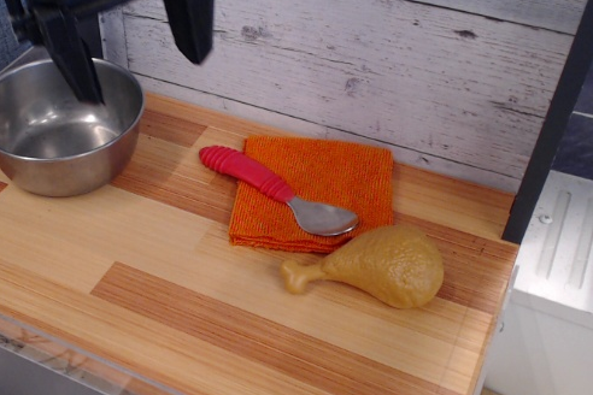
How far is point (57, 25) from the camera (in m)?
0.31
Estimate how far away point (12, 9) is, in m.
0.31
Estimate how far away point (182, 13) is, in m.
0.34
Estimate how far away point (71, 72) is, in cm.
32.3
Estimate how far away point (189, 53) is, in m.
0.35
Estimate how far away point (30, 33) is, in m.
0.31
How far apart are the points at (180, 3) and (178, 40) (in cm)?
2.5
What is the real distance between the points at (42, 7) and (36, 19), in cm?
0.8
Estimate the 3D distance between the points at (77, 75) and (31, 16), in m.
0.03
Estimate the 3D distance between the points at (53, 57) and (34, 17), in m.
0.02
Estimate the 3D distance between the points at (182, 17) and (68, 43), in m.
0.06
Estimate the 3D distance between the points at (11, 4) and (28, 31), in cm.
1.3
